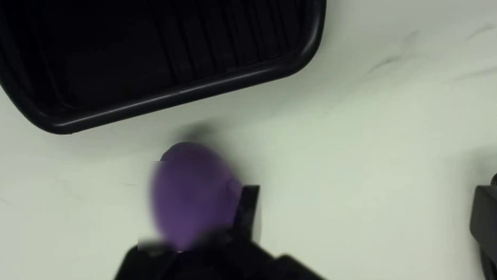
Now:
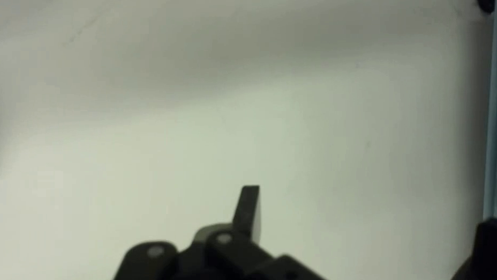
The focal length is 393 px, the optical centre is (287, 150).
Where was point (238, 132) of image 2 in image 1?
[447, 182]
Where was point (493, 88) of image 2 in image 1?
out of view
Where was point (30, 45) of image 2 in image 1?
[298, 118]
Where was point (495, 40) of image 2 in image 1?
out of view
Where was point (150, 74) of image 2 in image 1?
[379, 136]
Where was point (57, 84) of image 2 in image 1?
[312, 145]
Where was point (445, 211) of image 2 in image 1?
out of view
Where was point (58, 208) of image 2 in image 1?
[301, 239]
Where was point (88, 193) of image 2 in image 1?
[324, 228]
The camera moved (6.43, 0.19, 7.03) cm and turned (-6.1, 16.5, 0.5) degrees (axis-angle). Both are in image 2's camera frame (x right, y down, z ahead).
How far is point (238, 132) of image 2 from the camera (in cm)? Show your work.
In image 1: (447, 182)
Lens distortion: small
Corrected for the turn = (447, 182) rotated by (6.1, -16.5, -0.5) degrees = (326, 138)
Disparity in x = 326 − 238 = 88 px
Pixels from centre = 326 − 287 = 39 px
Depth = (focal length × move right − pixels from centre × move ahead) / disparity = (393 × 6.43 − 39 × 7.03) / 88 = (2526.99 − 274.17) / 88 = 2252.82 / 88 = 25.6 cm
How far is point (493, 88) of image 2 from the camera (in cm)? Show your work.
In image 1: out of view, so can't triangulate
Depth by eye ≈ 25.0 cm
